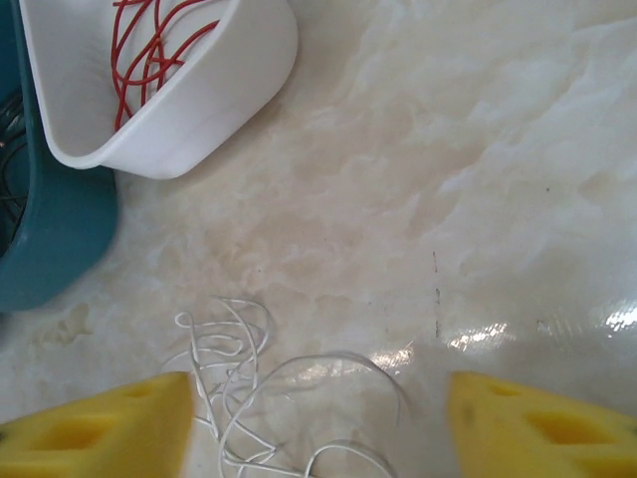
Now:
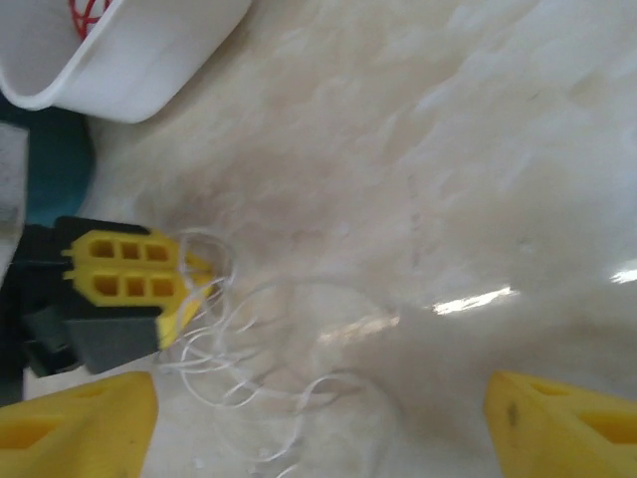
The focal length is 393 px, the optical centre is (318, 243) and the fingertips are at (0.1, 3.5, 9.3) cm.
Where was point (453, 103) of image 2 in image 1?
[474, 187]
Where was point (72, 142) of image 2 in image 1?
[101, 192]
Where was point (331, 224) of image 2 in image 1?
[356, 291]
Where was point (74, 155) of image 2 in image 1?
[104, 205]
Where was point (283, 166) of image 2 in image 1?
[309, 232]
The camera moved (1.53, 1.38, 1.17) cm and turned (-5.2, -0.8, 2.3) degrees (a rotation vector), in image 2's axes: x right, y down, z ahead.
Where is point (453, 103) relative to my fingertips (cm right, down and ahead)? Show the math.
In image 1: (474, 187)
Lens distortion: small
Corrected for the turn = (474, 187) rotated by (5.2, 0.8, -2.3) degrees = (480, 143)
Disparity in y = 143 - 103 = 40 px
Pixels from centre = 143 - 243 = -100 px
Depth = (focal length * move down - pixels from centre * move ahead) / disparity = (393 * 1.38 - (-100) * 1.17) / 40 = (542.34 - (-117)) / 40 = 659.34 / 40 = 16.5 cm
Right of the camera = (x - centre x) * depth / focal length = (453 - 318) * 16.5 / 393 = 5.7 cm
Down from the camera = (y - centre y) * depth / focal length = (103 - 243) * 16.5 / 393 = -5.9 cm
Offset = (right, down, depth) - fingertips = (5.7, -5.9, 16.5) - (0.1, 3.5, 9.3) = (5.6, -9.4, 7.2) cm
Would closing now pinch that exact spot? no
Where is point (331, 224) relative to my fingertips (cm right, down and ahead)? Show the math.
In image 1: (356, 291)
Lens distortion: small
Corrected for the turn = (356, 291) rotated by (5.2, 0.8, -2.3) degrees = (362, 253)
Disparity in x = 362 - 331 = 31 px
Pixels from centre = 362 - 318 = 44 px
Depth = (focal length * move right - pixels from centre * move ahead) / disparity = (393 * 1.53 - 44 * 1.17) / 31 = (601.29 - 51.48) / 31 = 549.81 / 31 = 17.7 cm
Right of the camera = (x - centre x) * depth / focal length = (331 - 318) * 17.7 / 393 = 0.6 cm
Down from the camera = (y - centre y) * depth / focal length = (224 - 243) * 17.7 / 393 = -0.9 cm
Offset = (right, down, depth) - fingertips = (0.6, -0.9, 17.7) - (0.1, 3.5, 9.3) = (0.5, -4.4, 8.4) cm
Would closing now pinch that exact spot? no
